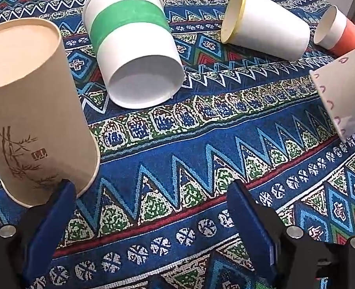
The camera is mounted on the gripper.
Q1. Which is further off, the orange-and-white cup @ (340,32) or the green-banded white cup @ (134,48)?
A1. I think the orange-and-white cup.

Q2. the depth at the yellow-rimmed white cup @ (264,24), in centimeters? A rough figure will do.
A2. Approximately 21 centimeters.

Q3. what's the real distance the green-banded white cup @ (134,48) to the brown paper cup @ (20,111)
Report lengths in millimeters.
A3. 85 millimeters

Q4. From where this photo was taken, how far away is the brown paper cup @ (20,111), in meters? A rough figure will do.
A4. 0.07 meters.

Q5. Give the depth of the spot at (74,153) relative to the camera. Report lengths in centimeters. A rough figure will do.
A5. That's 11 centimeters.

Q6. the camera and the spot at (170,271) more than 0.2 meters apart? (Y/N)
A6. N

